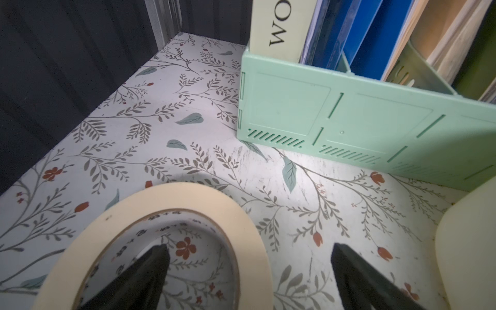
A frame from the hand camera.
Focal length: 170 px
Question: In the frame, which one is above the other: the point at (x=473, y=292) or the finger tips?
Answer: The finger tips.

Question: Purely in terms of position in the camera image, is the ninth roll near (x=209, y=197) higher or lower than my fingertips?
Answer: Higher.

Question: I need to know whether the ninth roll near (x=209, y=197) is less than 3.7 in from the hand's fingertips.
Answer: Yep.

